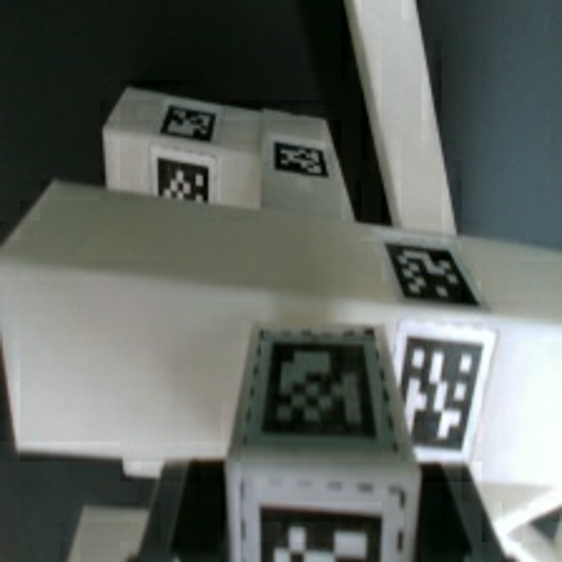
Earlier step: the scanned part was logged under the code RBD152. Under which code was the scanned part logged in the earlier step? The scanned part was logged under the code RBD152.
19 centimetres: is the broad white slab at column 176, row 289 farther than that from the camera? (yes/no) No
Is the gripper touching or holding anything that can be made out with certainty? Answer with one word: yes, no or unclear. Unclear
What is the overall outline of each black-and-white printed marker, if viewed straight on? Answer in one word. Square
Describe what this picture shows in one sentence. Several pale blocks and beams bearing black-and-white square markers sit against a dark background, with a marker-covered block close to the camera at the bottom.
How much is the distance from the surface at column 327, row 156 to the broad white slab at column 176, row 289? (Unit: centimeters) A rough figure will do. The distance is about 7 centimetres.
